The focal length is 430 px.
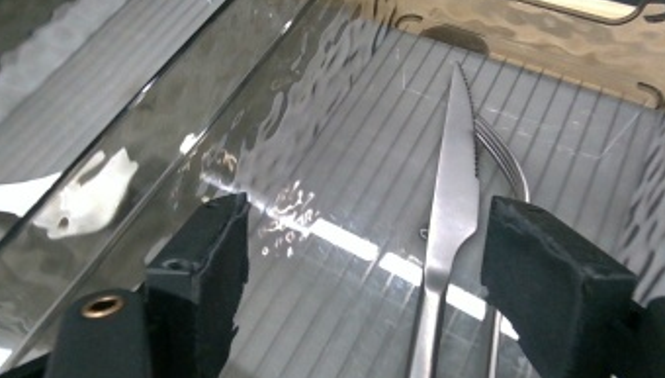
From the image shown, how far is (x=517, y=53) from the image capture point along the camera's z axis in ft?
0.784

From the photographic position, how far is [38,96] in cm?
26.5

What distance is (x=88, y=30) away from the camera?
0.946 feet

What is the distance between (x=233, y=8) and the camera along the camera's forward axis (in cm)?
17.5

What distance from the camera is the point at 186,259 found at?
6.9cm

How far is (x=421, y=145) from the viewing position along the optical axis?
0.219 meters

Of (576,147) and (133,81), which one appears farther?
(133,81)

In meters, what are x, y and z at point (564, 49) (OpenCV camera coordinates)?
(0.123, -0.074, 0.227)

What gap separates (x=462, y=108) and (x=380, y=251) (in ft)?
0.293

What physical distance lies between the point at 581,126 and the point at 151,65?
25.0cm

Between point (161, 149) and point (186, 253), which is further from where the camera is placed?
point (161, 149)

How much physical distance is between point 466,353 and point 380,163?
96 mm

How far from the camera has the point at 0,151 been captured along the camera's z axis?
0.247 metres

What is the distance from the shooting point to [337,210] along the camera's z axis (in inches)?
8.14

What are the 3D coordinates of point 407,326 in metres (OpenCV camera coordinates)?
(0.032, 0.058, 0.179)

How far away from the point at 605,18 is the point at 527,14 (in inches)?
1.41

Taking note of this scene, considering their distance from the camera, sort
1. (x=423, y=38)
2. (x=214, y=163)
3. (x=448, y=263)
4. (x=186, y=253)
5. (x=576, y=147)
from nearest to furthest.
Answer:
(x=186, y=253)
(x=214, y=163)
(x=448, y=263)
(x=576, y=147)
(x=423, y=38)
